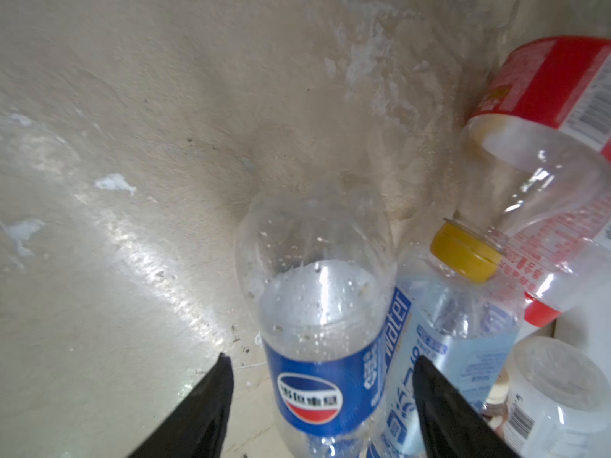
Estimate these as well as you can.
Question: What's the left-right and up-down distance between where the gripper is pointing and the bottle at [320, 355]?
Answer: 0.2 cm left and 0.9 cm up.

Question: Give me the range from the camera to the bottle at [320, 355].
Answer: ~8.9 cm.

